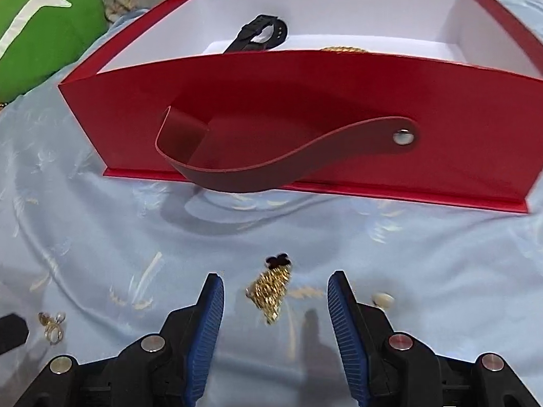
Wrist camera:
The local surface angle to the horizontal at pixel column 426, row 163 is 88°.
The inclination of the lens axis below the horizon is 50°.
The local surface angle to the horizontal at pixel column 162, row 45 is 88°.
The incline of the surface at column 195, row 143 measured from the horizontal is 77°.
